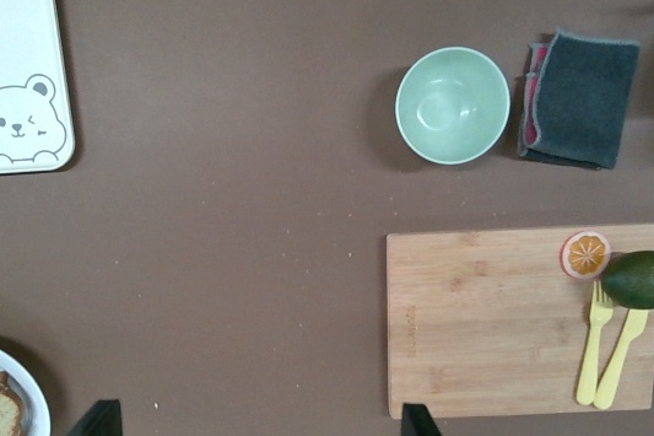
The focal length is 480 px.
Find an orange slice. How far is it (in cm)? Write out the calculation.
Location: (587, 248)
Edge pixels: (561, 254), (610, 254)
Size in pixels = 610 - 561 = 49 px
Physical size: about 5.8 cm
Depth = focal length * physical size / size in pixels = 480 * 5.8 / 49 = 56.8 cm
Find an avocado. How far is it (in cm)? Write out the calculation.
Location: (647, 279)
Edge pixels: (644, 251), (644, 308)
Size in pixels = 308 - 251 = 57 px
Physical size: about 6.4 cm
Depth = focal length * physical size / size in pixels = 480 * 6.4 / 57 = 53.9 cm
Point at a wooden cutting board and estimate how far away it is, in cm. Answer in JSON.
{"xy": [488, 326], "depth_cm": 57.8}
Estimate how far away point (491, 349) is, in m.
0.583
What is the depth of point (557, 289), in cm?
56.7
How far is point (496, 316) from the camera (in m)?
0.575
